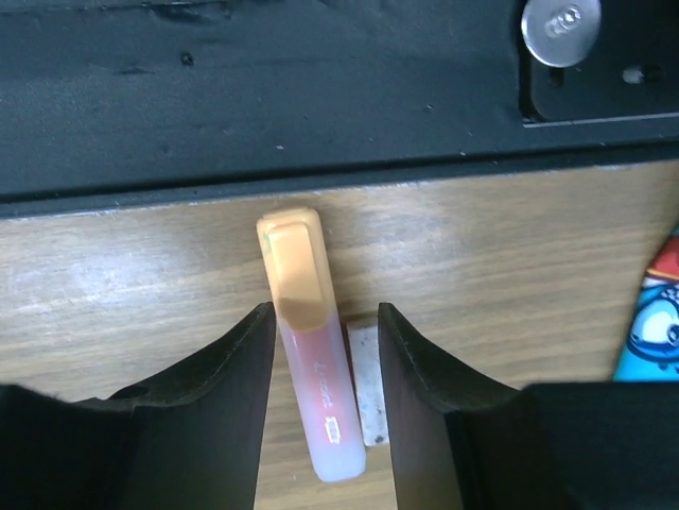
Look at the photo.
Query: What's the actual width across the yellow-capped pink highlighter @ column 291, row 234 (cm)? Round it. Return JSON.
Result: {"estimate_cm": 2}
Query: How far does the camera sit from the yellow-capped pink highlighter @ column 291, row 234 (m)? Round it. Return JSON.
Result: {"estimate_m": 0.15}
